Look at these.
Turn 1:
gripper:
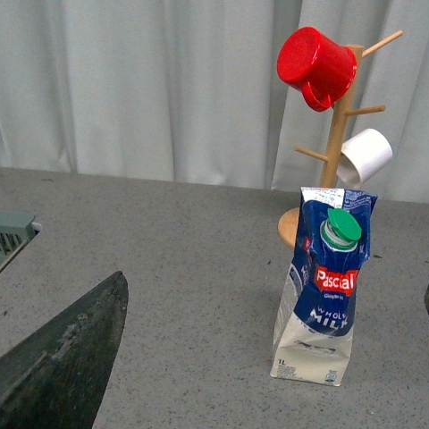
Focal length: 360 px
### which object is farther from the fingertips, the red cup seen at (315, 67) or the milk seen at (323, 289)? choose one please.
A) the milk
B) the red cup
B) the red cup

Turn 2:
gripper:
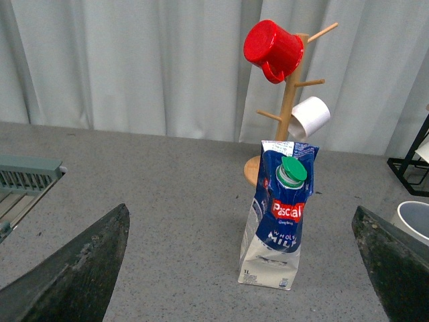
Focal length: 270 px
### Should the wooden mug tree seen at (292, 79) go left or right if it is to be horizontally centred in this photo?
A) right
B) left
B) left

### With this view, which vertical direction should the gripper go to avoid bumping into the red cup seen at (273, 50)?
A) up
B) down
B) down

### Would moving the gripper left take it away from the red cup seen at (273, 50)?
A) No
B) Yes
B) Yes

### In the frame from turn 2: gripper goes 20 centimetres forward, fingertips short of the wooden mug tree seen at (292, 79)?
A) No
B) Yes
B) Yes

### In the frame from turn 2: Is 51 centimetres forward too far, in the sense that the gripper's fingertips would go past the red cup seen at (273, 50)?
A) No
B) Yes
B) Yes

